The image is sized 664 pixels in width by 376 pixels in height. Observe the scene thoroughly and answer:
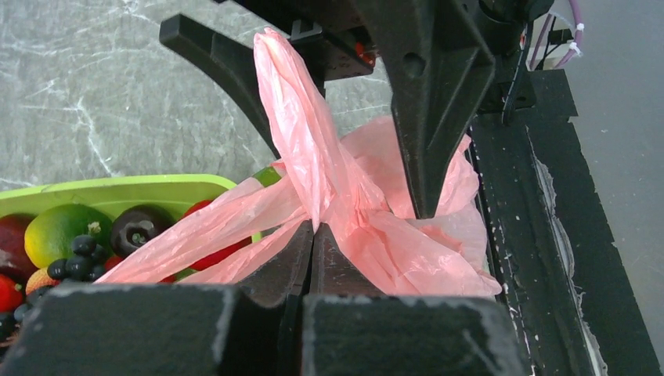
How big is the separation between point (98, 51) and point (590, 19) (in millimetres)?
687

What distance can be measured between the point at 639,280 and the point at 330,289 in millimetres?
396

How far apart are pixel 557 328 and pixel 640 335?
0.228ft

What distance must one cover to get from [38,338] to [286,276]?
5.8cm

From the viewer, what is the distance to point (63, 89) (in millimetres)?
487

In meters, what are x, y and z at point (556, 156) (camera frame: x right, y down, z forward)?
(0.251, -0.038, 0.373)

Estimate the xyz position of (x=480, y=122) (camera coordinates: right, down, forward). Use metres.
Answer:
(0.177, -0.080, 0.399)

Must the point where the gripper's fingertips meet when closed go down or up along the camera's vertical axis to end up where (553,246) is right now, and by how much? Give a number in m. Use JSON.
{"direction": "down", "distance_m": 0.041}

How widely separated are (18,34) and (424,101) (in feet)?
2.309

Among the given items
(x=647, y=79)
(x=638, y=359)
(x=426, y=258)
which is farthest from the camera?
(x=647, y=79)

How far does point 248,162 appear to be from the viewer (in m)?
0.416

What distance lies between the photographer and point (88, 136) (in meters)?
0.455

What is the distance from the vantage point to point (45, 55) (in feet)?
1.684

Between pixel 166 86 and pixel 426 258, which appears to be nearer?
pixel 426 258

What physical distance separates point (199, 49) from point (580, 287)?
38.6cm

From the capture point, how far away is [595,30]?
1.379 feet

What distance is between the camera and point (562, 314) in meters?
0.325

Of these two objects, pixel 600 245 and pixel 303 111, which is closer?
pixel 303 111

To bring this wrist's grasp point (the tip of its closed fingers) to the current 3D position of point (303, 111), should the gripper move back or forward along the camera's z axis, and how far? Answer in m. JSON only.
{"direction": "back", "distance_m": 0.027}

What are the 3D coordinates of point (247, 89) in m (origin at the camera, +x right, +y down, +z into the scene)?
(-0.043, -0.051, 0.173)

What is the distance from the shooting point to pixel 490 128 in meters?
0.395

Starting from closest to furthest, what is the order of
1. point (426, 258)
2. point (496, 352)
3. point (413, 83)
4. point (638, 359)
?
1. point (496, 352)
2. point (413, 83)
3. point (426, 258)
4. point (638, 359)

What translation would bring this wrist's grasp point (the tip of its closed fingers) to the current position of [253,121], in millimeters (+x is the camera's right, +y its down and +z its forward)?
(-38, -56, 40)

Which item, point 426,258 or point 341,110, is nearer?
point 426,258

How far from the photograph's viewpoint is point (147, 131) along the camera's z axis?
0.448 m

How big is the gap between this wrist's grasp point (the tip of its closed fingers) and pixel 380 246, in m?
0.030

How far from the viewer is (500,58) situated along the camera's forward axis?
1.322 ft
